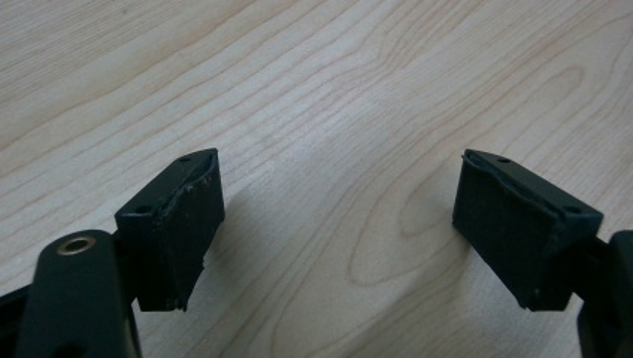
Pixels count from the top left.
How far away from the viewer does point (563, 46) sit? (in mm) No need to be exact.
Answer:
133 mm
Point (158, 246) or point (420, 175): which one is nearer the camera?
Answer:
Point (158, 246)
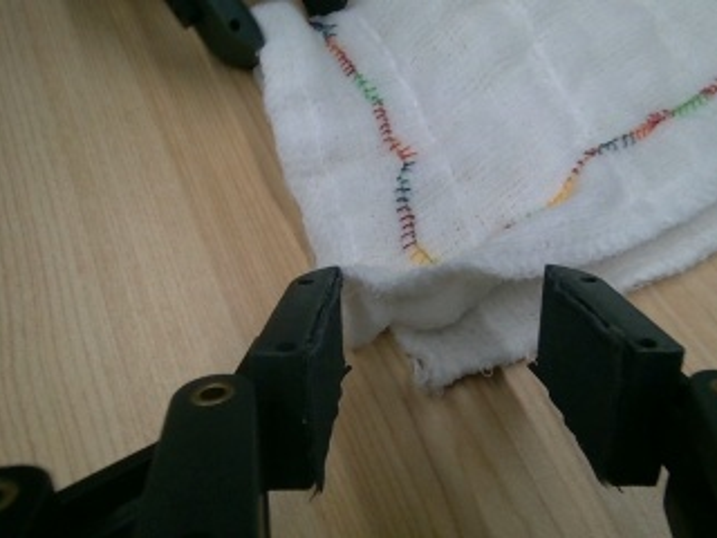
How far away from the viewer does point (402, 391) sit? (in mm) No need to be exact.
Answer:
116 mm
